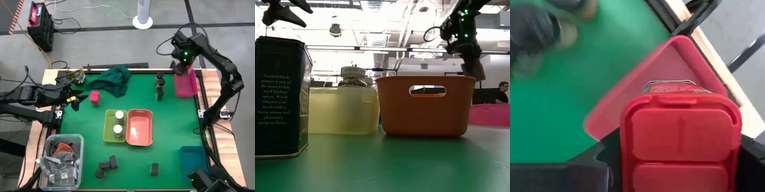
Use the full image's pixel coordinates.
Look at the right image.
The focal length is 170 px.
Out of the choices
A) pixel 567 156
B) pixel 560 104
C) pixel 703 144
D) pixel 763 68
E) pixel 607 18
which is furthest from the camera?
pixel 763 68

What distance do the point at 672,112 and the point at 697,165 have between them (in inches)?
0.93

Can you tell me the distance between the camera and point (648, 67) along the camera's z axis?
28.8cm

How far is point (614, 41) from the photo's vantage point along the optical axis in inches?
10.91

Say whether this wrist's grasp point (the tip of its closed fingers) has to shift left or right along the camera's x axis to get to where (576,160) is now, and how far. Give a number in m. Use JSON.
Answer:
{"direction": "left", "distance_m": 0.042}

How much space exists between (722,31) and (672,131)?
1.087 metres

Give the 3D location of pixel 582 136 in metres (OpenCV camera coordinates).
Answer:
(-0.099, 0.073, 0.321)

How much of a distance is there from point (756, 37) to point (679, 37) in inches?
42.40

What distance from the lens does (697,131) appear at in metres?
0.066

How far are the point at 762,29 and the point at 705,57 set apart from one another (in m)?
1.014

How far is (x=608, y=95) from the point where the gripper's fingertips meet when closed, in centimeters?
20.4

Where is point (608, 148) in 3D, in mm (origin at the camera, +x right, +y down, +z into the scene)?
(-11, 21, 69)

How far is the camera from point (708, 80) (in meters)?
0.268

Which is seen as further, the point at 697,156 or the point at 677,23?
the point at 677,23

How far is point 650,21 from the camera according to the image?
274mm

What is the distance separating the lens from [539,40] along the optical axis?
25.8 cm

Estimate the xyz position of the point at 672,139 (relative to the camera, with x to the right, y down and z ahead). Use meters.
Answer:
(0.014, 0.017, 0.067)

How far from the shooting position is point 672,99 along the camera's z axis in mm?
68

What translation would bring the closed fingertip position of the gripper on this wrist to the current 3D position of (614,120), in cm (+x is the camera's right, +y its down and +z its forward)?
(-5.6, 1.8, 16.2)

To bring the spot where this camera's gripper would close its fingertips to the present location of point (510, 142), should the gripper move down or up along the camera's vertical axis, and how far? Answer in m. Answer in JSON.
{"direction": "down", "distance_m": 0.059}

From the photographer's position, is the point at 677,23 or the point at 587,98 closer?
the point at 677,23

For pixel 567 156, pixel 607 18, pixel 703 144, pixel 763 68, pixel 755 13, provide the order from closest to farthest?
pixel 703 144
pixel 607 18
pixel 567 156
pixel 755 13
pixel 763 68

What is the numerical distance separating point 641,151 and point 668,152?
0.011 meters

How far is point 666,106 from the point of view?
0.069m

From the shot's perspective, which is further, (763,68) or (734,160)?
(763,68)

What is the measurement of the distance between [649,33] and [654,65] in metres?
0.051

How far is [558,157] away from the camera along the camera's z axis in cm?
32.8
